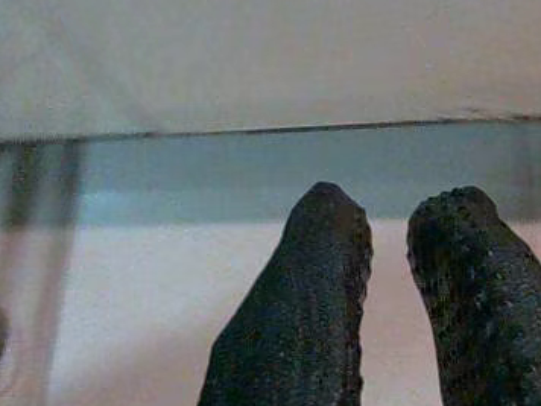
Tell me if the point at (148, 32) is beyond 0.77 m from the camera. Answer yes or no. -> no
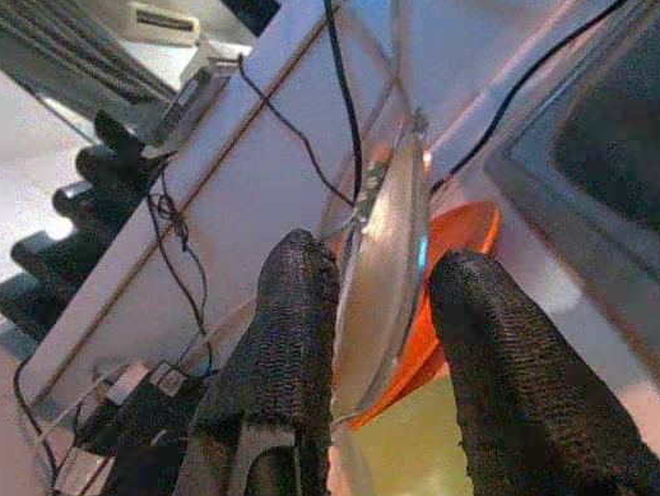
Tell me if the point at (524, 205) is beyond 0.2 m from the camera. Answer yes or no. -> yes
